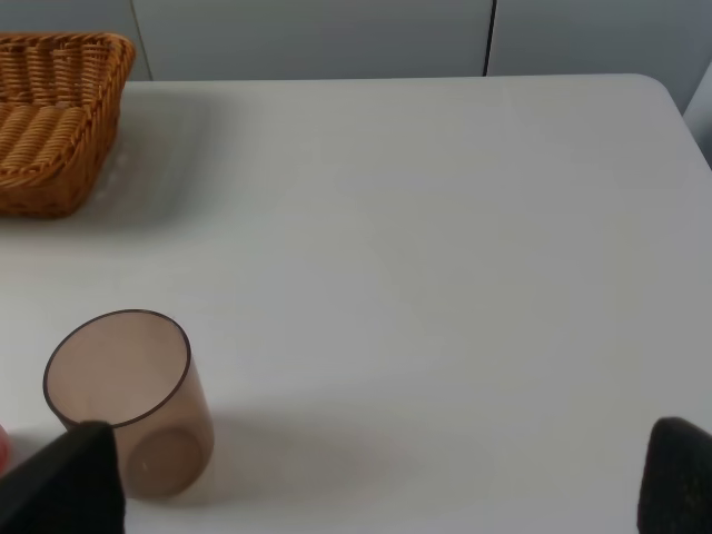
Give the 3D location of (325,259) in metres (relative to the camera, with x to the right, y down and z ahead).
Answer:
(-0.024, -0.006, 0.496)

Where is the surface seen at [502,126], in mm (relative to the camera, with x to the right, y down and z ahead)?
(127, -125, 600)

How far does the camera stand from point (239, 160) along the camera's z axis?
56.9cm

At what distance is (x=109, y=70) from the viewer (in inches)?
21.35

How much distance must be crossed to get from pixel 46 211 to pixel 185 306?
14.2cm

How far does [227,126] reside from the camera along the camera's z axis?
1.972ft

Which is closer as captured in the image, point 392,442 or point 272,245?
point 392,442

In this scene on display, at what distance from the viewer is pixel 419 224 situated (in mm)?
521

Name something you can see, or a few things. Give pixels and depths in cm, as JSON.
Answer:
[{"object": "brown cup", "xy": [128, 399], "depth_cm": 38.8}]

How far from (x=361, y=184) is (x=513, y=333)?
18.0cm

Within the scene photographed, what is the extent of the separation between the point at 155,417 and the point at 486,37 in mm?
555

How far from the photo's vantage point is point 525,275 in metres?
0.49

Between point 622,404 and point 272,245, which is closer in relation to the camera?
point 622,404

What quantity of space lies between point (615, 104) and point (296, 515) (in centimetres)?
46.3

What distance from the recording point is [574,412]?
0.41 m

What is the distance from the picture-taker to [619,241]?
508mm

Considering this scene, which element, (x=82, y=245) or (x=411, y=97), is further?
(x=411, y=97)

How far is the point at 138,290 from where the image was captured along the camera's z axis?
0.48m
